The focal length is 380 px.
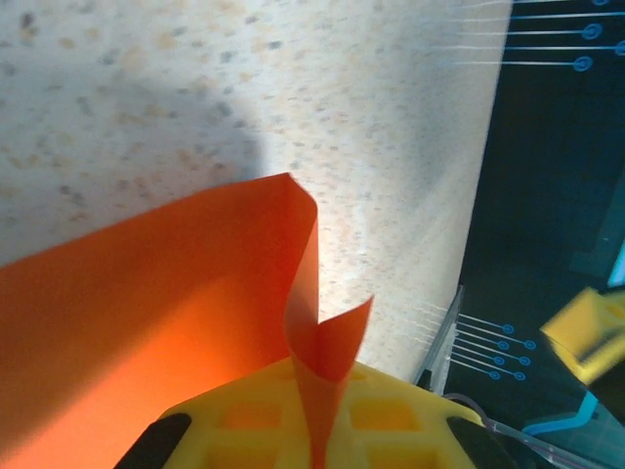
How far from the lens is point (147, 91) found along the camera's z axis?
0.080 meters

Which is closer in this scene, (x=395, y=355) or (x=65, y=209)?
(x=65, y=209)

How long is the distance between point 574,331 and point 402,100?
0.485 ft

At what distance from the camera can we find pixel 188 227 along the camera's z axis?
94 mm

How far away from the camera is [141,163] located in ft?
0.270

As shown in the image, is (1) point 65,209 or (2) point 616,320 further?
(2) point 616,320

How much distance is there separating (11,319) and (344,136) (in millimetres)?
128

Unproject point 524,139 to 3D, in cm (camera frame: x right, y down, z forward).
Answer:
(31.3, -14.0, 55.5)

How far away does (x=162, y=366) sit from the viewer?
0.097 meters

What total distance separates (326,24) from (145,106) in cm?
7.8

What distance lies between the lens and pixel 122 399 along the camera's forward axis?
0.089m

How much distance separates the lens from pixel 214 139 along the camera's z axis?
0.323 feet

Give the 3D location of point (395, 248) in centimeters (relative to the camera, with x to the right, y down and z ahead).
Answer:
(5.8, 1.0, 26.3)

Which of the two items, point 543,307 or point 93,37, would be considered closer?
point 93,37

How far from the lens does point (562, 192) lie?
555 millimetres

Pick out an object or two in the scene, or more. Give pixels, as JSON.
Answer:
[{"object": "paper", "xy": [321, 343]}]

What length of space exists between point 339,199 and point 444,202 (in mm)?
236

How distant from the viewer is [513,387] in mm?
709
